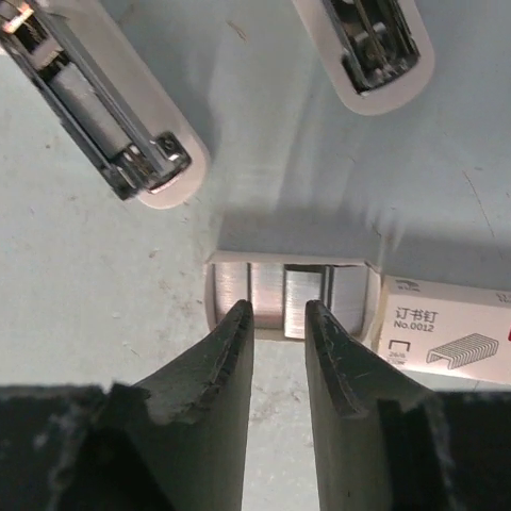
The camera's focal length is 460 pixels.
[INFO] left/right shift for the stapler @ (61, 37): 5.8 cm left
[INFO] L/R of the small white box @ (452, 330) w.r.t. gripper: right
[INFO] the stapler @ (61, 37) along-axis distance ahead of gripper: 4.3 cm
